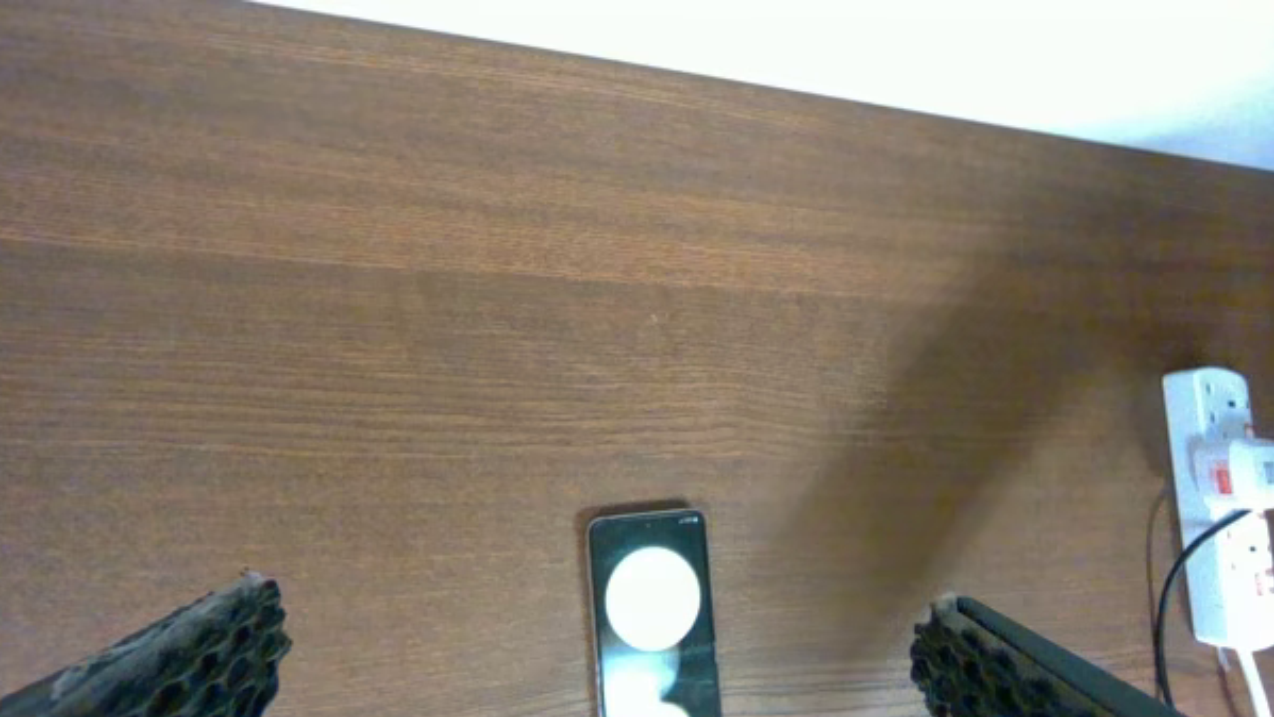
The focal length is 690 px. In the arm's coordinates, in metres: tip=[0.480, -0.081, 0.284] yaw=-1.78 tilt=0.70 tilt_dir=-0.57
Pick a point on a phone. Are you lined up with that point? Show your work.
Phone: at (649, 545)
Going straight down, the gripper lands at: (458, 546)
Error right in the picture ~ 0.106 m
Error up in the picture ~ 0.001 m
Picture right, in the arm's axes = (cos(yaw), sin(yaw)) = (cos(-1.78), sin(-1.78)) = (-0.208, -0.978)
Picture up, in the arm's axes = (-sin(yaw), cos(yaw)) = (0.978, -0.208)
Move = error right * picture right + error up * picture up = 0.106 * (-0.208, -0.978) + 0.001 * (0.978, -0.208) = (-0.021, -0.104) m
Target = tip + move = (0.480, -0.081) + (-0.021, -0.104) = (0.459, -0.185) m
Distance to move = sqrt((-0.021)**2 + (-0.104)**2) = 0.106 m
Lined up (within 0.02 m)? 0.106 >= 0.02, so no
